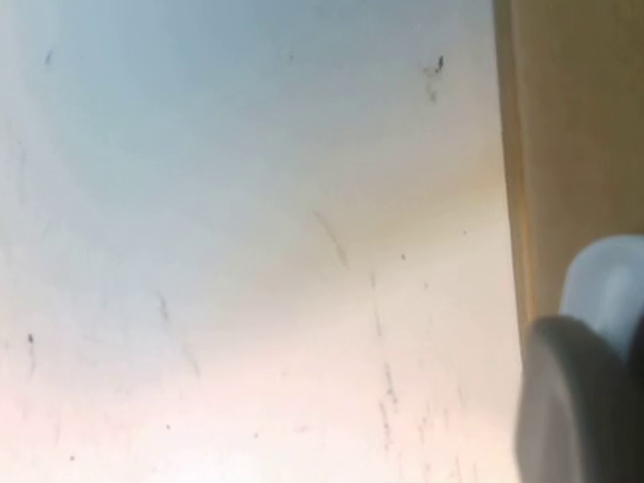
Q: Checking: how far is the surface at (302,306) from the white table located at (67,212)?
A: 8.9 cm
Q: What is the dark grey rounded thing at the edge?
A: It is a blurry dark grey part, probably a finger of the gripper.
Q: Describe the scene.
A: A pale, scuffed surface with small dark marks fills most of the view. A tan strip runs along the right side. Blurry dark grey and translucent whitish parts show at the lower right, probably belonging to the gripper.
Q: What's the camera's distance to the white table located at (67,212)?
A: 23.7 cm
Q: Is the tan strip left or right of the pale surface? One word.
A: Right
